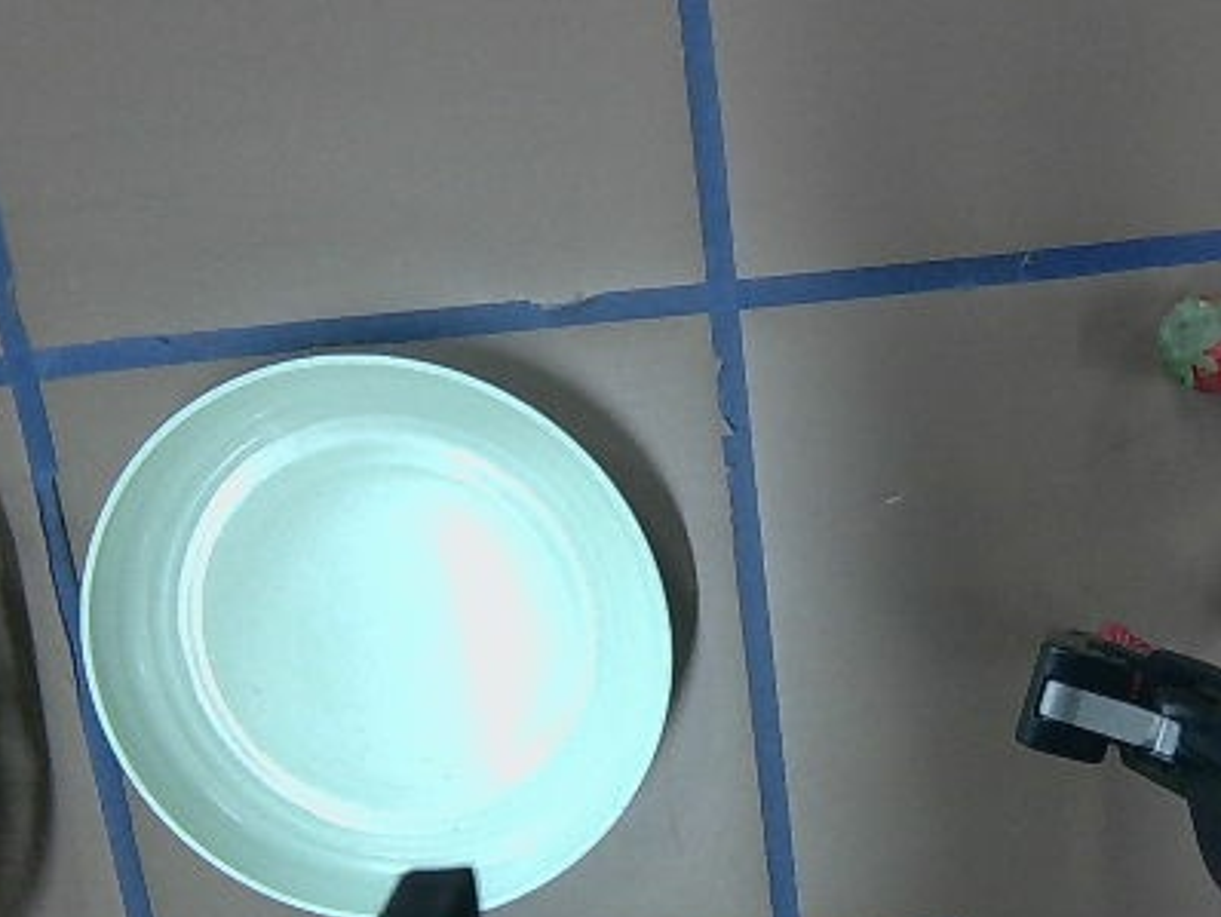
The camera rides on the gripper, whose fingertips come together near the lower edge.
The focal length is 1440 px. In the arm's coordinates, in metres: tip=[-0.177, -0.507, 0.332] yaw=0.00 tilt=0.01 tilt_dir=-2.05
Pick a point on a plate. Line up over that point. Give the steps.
Plate: at (375, 639)
Going straight down, the gripper lands at: (866, 462)
Offset right in the image ≈ -0.169 m
Offset up in the image ≈ -0.058 m
Image right, in the arm's axes = (cos(yaw), sin(yaw)) = (cos(0.00), sin(0.00)) = (1.000, 0.000)
Image up, in the arm's axes = (-sin(yaw), cos(yaw)) = (0.000, 1.000)
Move = offset right × image right + offset up × image up = -0.169 × (1.000, 0.000) + (-0.058) × (0.000, 1.000) = (-0.169, -0.058) m
Target = tip + move = (-0.177, -0.507) + (-0.169, -0.058) = (-0.346, -0.565) m
Length of the move = √((-0.169)² + (-0.058)²) = 0.179 m
Already lined up (within 0.02 m)? 0.179 ≥ 0.02, so no
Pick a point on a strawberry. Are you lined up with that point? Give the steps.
Strawberry: at (1207, 338)
Going straight down, the gripper lands at: (866, 462)
Offset right in the image ≈ 0.106 m
Offset up in the image ≈ 0.040 m
Image right, in the arm's axes = (cos(yaw), sin(yaw)) = (cos(0.00), sin(0.00)) = (1.000, 0.000)
Image up, in the arm's axes = (-sin(yaw), cos(yaw)) = (0.000, 1.000)
Move = offset right × image right + offset up × image up = 0.106 × (1.000, 0.000) + 0.040 × (0.000, 1.000) = (0.106, 0.040) m
Target = tip + move = (-0.177, -0.507) + (0.106, 0.040) = (-0.071, -0.467) m
Length of the move = √(0.106² + 0.040²) = 0.113 m
Lined up (within 0.02 m)? 0.113 ≥ 0.02, so no
